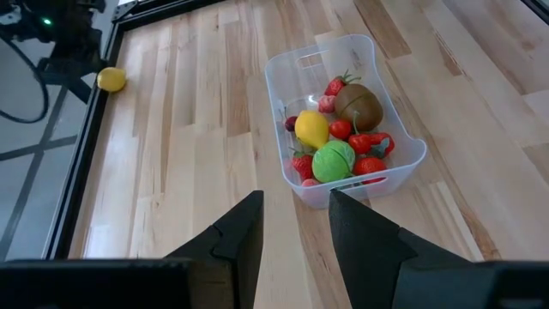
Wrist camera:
Hey, quick question: would the brown kiwi be too wide for the gripper if the fingers open to 0.07 m? -> no
Direction in the image for moving the brown kiwi to the produce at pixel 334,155? Answer up or down. -> down
Do you think the yellow toy lemon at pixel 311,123 is too wide for the gripper fingers if they open to 0.09 m? -> no
How should the yellow toy lemon at pixel 311,123 be displaced, using the camera's left/right, up/down and forward/back directions, so that it sits where the produce at pixel 334,155 is? (Unit: m) Positive means right and up and forward. -> (+0.020, -0.041, -0.042)
